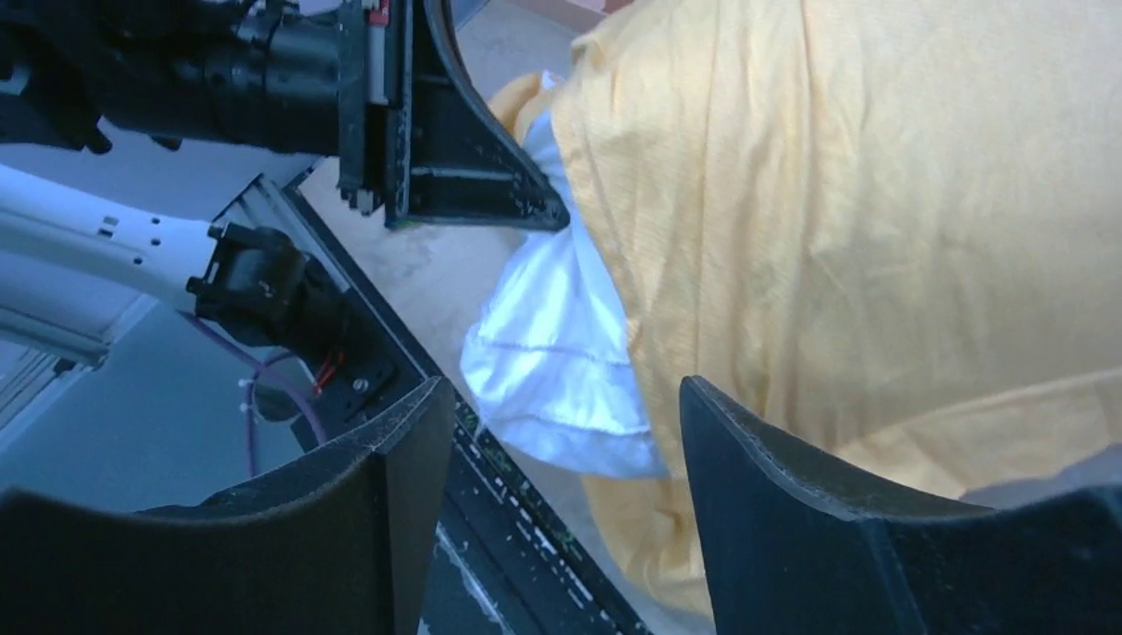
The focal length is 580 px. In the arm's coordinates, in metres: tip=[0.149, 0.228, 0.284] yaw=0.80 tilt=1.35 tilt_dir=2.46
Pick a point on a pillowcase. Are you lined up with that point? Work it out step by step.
Pillowcase: pixel (860, 224)
Spot straight below the gripper: (720, 516)
Error right in the picture ≈ 0.089 m
Error up in the picture ≈ 0.075 m
Picture right, in the arm's axes = (cos(yaw), sin(yaw)) = (cos(0.80), sin(0.80)) = (0.697, 0.717)
Picture up, in the arm's axes = (-sin(yaw), cos(yaw)) = (-0.717, 0.697)
Move = error right * picture right + error up * picture up = 0.089 * (0.697, 0.717) + 0.075 * (-0.717, 0.697) = (0.008, 0.116) m
Goal = tip + move = (0.149, 0.228) + (0.008, 0.116) = (0.157, 0.344) m
Distance to move = sqrt(0.008^2 + 0.116^2) = 0.116 m
Lined up (within 0.02 m)? 0.116 >= 0.02, so no
